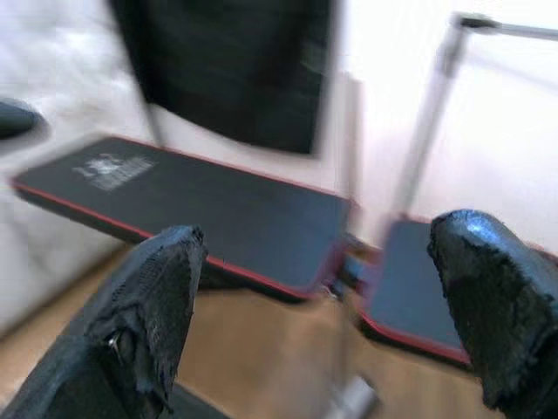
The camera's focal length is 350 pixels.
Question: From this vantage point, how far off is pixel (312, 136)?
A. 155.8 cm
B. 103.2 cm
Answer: B

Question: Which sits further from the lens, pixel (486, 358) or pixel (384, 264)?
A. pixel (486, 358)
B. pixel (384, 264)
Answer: B

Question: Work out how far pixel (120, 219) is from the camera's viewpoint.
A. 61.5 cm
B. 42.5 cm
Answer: A

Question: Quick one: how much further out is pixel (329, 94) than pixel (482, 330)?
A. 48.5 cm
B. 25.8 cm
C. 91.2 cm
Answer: C

